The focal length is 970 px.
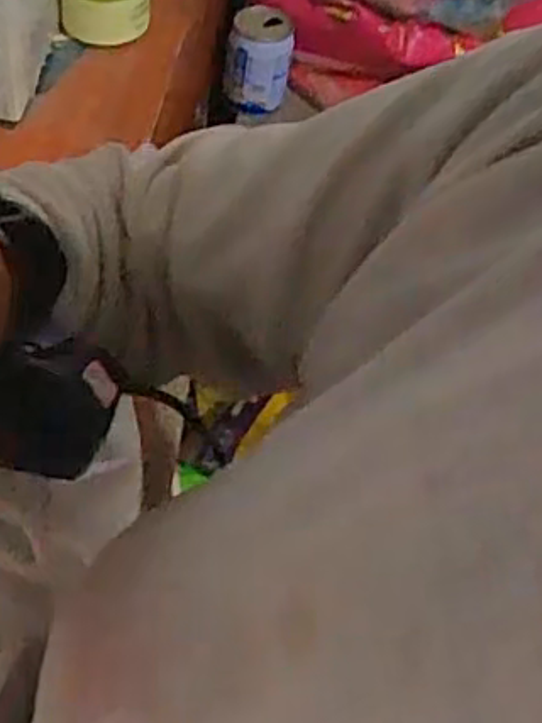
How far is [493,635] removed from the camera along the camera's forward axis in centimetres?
19.2

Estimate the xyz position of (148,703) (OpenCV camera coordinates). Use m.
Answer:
(-0.033, 0.091, 0.261)

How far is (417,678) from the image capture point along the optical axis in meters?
0.20

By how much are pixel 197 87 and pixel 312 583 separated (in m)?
0.79

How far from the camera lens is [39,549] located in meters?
0.41

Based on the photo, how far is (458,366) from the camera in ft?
0.80

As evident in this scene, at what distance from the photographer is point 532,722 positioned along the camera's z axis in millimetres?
181

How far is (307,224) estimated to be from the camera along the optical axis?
0.32 meters

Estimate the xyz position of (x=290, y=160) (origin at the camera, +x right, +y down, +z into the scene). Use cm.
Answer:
(0.6, -7.0, 33.3)

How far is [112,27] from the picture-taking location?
69.2 cm

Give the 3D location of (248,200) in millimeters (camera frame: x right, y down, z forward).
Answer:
(-9, -57, 338)

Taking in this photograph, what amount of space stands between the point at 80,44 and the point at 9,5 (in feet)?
0.43

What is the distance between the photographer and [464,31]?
0.99 meters

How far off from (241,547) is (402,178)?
0.12m

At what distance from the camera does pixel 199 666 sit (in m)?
0.25
